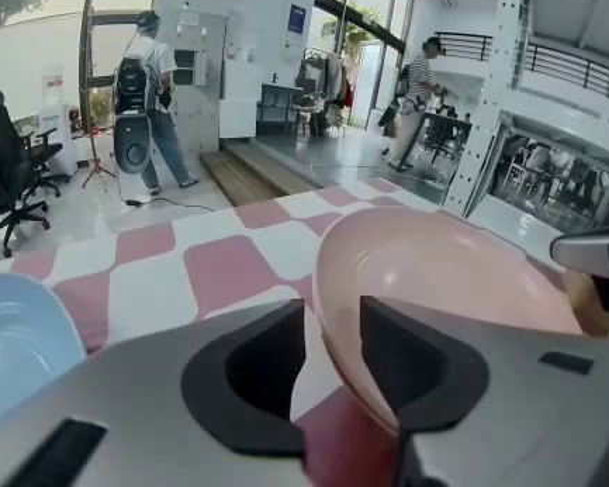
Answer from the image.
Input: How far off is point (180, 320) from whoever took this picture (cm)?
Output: 15.0 cm.
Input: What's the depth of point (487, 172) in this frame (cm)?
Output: 71.7 cm.
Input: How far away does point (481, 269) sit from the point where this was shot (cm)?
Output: 15.5 cm.
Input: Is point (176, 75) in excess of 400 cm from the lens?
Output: No.
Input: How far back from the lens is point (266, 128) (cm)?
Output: 304.1 cm.
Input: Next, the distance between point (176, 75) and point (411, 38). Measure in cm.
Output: 652.3 cm.
